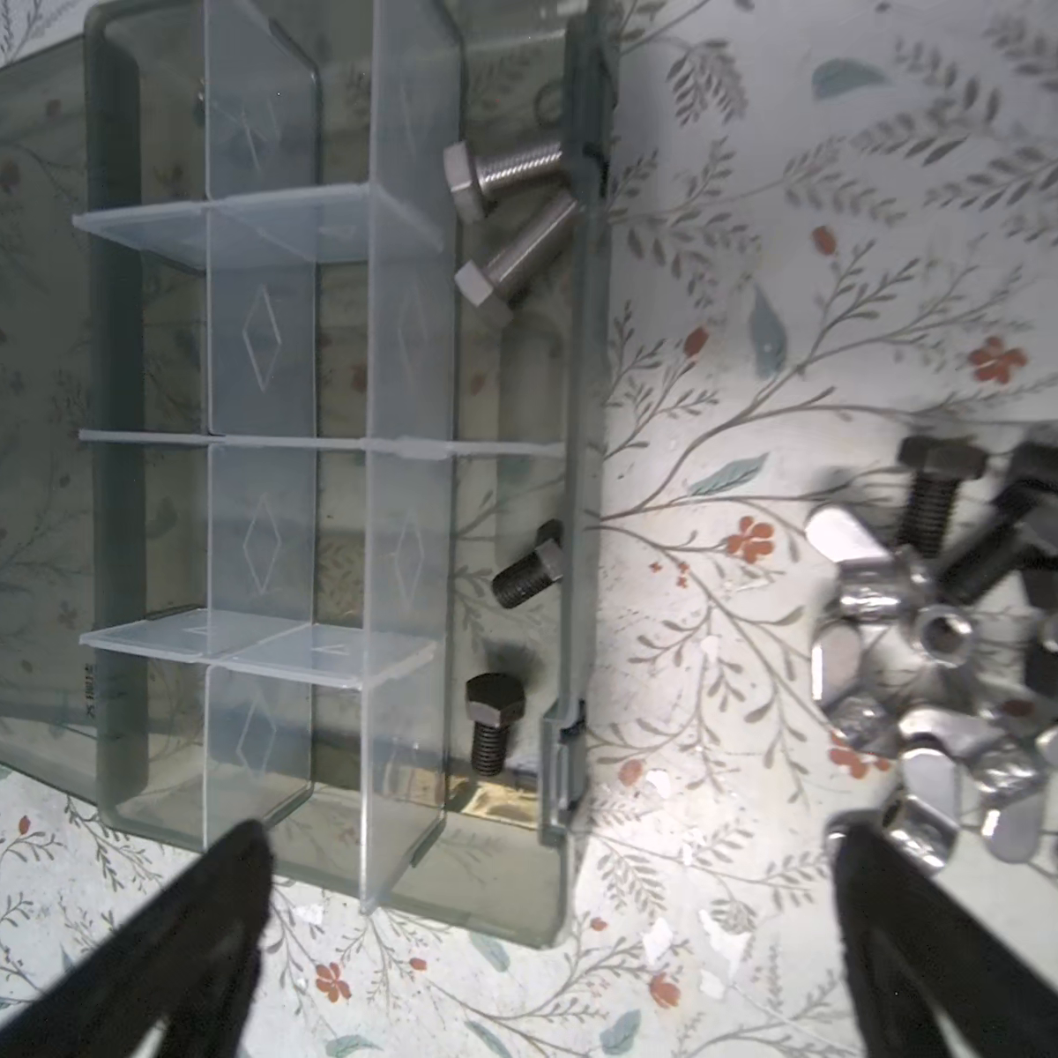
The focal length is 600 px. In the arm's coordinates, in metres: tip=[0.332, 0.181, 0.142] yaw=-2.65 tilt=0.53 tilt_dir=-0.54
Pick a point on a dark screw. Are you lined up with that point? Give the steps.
Dark screw: at (941, 460)
Going straight down, the gripper lands at: (653, 654)
Error right in the image ≈ 0.086 m
Error up in the image ≈ 0.064 m
Image right, in the arm's axes = (cos(yaw), sin(yaw)) = (cos(-2.65), sin(-2.65)) = (-0.882, -0.472)
Image up, in the arm's axes = (-sin(yaw), cos(yaw)) = (0.472, -0.882)
Move = error right * image right + error up * image up = 0.086 * (-0.882, -0.472) + 0.064 * (0.472, -0.882) = (-0.046, -0.097) m
Goal = tip + move = (0.332, 0.181) + (-0.046, -0.097) = (0.286, 0.084) m
Length of the move = sqrt((-0.046)^2 + (-0.097)^2) = 0.107 m
Lined up (within 0.02 m)? 0.107 >= 0.02, so no
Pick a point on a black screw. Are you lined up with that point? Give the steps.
Black screw: at (1029, 531)
Going straight down, the gripper lands at: (653, 654)
Error right in the image ≈ 0.109 m
Error up in the image ≈ 0.045 m
Image right, in the arm's axes = (cos(yaw), sin(yaw)) = (cos(-2.65), sin(-2.65)) = (-0.882, -0.472)
Image up, in the arm's axes = (-sin(yaw), cos(yaw)) = (0.472, -0.882)
Move = error right * image right + error up * image up = 0.109 * (-0.882, -0.472) + 0.045 * (0.472, -0.882) = (-0.075, -0.091) m
Goal = tip + move = (0.332, 0.181) + (-0.075, -0.091) = (0.257, 0.090) m
Length of the move = sqrt((-0.075)^2 + (-0.091)^2) = 0.118 m
Lined up (within 0.02 m)? 0.118 >= 0.02, so no
